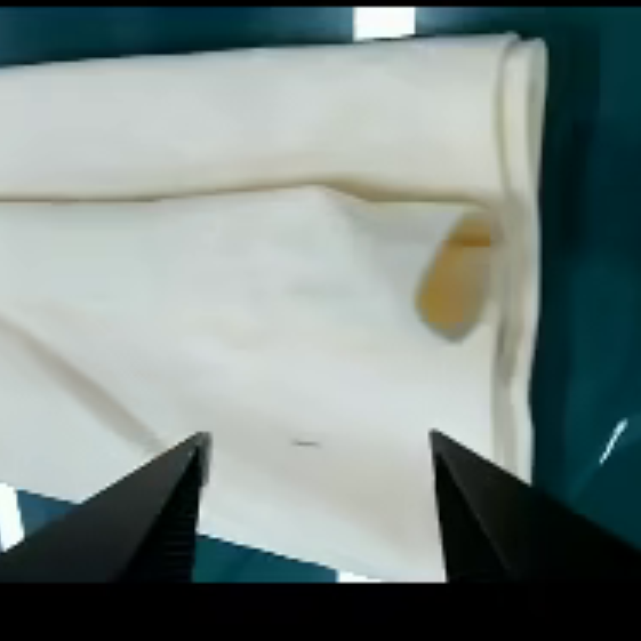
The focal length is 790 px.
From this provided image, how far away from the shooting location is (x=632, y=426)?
24.5cm

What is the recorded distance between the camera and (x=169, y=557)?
0.452 ft

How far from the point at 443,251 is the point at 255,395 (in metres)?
0.090

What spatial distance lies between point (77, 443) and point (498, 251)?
19.9 centimetres

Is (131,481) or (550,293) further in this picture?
(550,293)

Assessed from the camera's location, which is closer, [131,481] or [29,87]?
[131,481]

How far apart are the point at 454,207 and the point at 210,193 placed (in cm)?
8.2

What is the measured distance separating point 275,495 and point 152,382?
0.211 feet

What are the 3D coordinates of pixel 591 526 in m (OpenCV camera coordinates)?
(0.043, 0.033, 0.126)

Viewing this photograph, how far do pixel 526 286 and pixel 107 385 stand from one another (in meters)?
0.169

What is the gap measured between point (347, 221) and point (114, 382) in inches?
4.98

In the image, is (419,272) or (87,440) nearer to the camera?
(419,272)

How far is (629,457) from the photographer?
0.249m

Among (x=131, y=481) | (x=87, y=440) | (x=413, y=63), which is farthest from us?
(x=87, y=440)

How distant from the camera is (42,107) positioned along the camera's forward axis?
269 mm

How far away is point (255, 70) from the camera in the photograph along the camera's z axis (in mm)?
234

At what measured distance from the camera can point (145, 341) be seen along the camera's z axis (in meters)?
0.290

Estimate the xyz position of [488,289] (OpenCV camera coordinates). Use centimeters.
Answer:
(4.9, -0.9, 23.1)

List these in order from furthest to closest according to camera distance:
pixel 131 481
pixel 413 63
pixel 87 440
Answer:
1. pixel 87 440
2. pixel 413 63
3. pixel 131 481

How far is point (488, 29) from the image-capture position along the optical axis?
21.8 cm

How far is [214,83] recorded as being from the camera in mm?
241

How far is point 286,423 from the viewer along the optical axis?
281 millimetres

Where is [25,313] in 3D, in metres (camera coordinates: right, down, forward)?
(-0.119, -0.003, 0.310)
